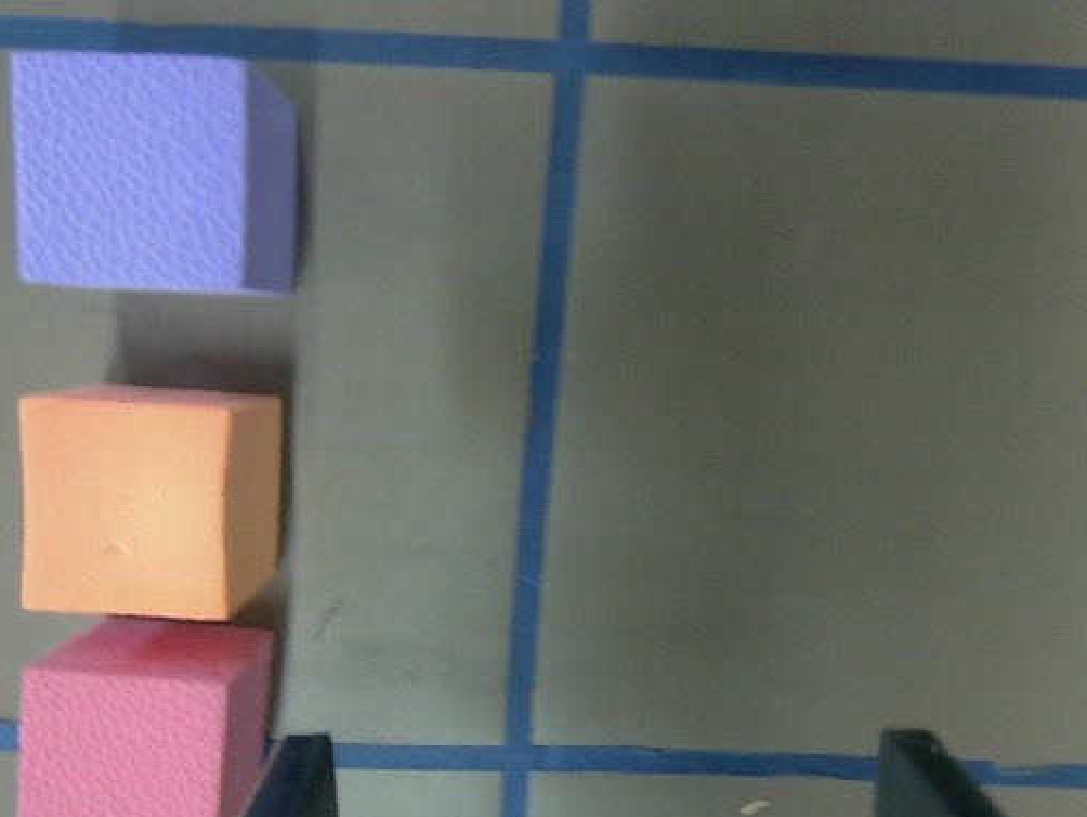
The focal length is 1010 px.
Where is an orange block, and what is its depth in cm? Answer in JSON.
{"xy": [152, 486], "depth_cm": 28.2}
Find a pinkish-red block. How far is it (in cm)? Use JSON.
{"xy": [141, 720], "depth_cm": 30.0}
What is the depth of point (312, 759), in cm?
13.6
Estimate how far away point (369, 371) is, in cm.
33.9
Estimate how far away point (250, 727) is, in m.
0.338
